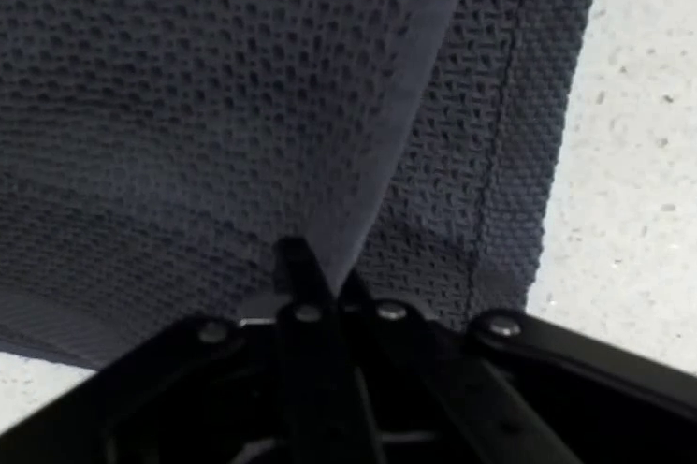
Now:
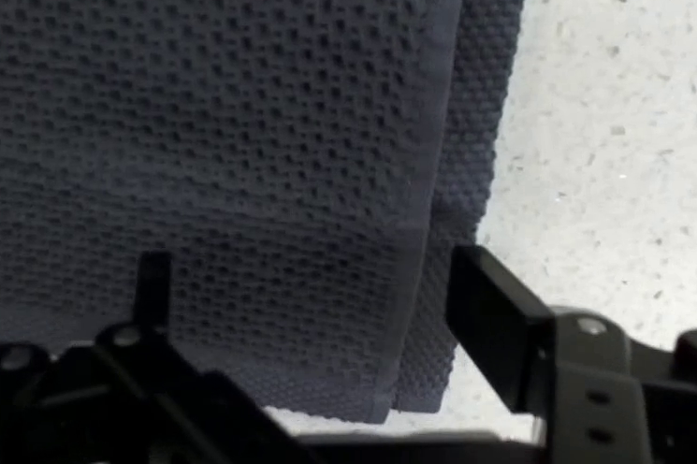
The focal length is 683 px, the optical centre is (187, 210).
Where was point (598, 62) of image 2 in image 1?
[649, 151]
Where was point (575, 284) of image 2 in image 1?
[632, 337]
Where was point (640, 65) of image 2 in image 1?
[688, 154]
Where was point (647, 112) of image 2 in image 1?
[696, 193]
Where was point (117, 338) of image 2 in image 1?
on the gripper
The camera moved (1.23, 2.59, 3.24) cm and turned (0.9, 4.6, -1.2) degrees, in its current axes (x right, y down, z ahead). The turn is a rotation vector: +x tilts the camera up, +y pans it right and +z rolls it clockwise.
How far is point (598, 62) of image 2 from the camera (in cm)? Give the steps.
In image 1: (649, 151)
Lens distortion: small
Corrected for the turn = (649, 151) rotated by (-0.9, -4.6, 1.2) degrees = (574, 173)
Disparity in y = 173 - 62 = 111 px
Pixels from centre = 173 - 210 = -37 px
Depth = (focal length × move down - pixels from centre × move ahead) / disparity = (683 × 2.59 - (-37) × 3.24) / 111 = (1768.97 - (-119.88)) / 111 = 1888.85 / 111 = 17.0 cm
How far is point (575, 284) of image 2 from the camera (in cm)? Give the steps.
In image 1: (632, 337)
Lens distortion: small
Corrected for the turn = (632, 337) rotated by (-0.9, -4.6, 1.2) degrees = (556, 350)
Disparity in y = 350 - 284 = 66 px
Pixels from centre = 350 - 210 = 140 px
Depth = (focal length × move down - pixels from centre × move ahead) / disparity = (683 × 2.59 - 140 × 3.24) / 66 = (1768.97 - 453.6) / 66 = 1315.37 / 66 = 19.9 cm
